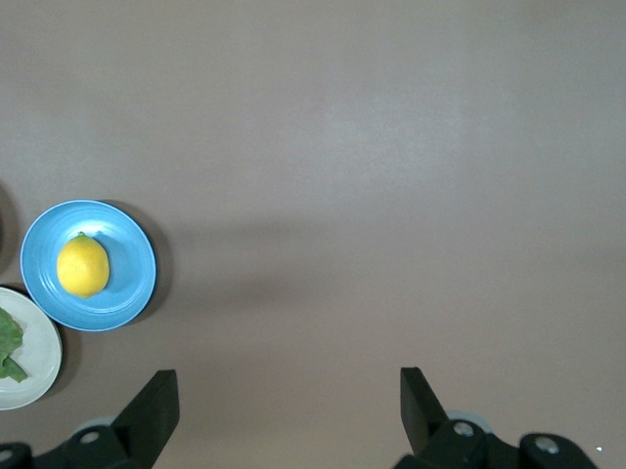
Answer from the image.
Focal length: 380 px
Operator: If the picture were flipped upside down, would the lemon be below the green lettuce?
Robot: yes
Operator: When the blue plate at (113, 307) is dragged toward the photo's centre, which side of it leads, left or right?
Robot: right
